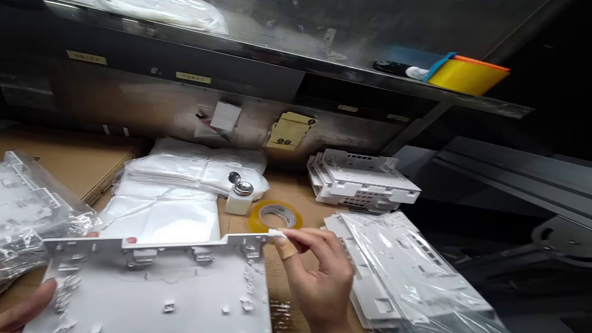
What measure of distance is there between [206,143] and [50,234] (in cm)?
43.0

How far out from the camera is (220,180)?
43.8 cm

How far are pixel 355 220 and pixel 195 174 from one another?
38.2 cm

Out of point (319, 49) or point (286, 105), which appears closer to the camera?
point (319, 49)

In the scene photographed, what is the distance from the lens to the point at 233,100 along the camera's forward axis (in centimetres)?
48.7

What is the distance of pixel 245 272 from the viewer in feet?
0.774

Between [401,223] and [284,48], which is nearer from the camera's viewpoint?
[284,48]

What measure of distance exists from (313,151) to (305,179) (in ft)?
0.412

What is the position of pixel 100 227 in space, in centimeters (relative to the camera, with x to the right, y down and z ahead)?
(-34.3, 14.3, 27.9)

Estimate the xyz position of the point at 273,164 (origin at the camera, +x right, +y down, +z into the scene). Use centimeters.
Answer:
(-7.5, -1.0, 64.8)

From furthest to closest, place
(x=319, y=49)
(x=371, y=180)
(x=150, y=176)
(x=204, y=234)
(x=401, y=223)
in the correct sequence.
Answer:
(x=371, y=180) → (x=401, y=223) → (x=319, y=49) → (x=150, y=176) → (x=204, y=234)

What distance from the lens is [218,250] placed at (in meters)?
0.232

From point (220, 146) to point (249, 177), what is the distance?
0.201 m

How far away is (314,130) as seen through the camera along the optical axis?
589 millimetres

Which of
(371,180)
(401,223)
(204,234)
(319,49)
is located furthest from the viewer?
(371,180)

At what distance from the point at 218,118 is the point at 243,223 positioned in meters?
0.349

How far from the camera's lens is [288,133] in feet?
1.894

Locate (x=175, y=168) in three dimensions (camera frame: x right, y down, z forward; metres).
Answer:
(-0.273, 0.004, 0.407)

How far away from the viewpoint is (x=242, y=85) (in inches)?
22.33

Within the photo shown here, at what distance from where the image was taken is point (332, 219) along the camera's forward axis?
48.7cm

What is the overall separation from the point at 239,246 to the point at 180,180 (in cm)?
26.9

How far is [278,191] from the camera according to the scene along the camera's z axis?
583 mm

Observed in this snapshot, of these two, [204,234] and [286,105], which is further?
[286,105]
